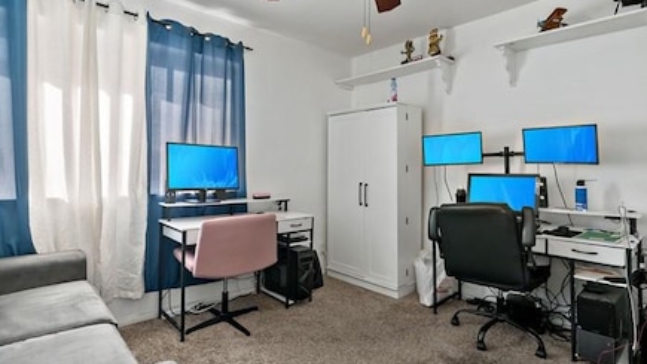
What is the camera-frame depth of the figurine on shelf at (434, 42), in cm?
343.7
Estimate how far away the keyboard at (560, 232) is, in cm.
246.5
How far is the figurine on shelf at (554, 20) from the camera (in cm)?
270.7
